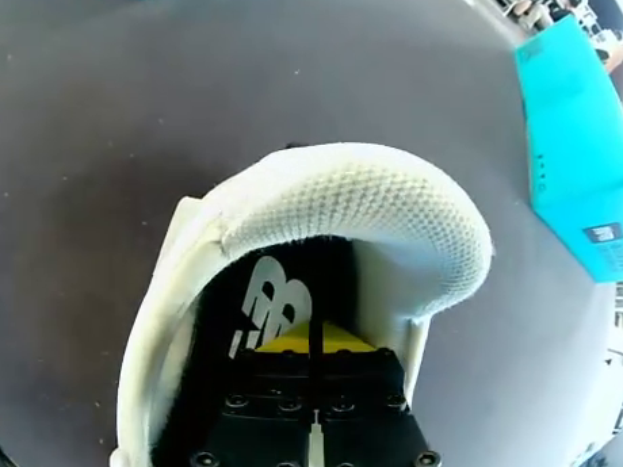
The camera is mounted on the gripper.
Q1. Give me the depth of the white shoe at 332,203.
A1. It's about 54 millimeters away.

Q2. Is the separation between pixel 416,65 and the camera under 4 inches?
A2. No

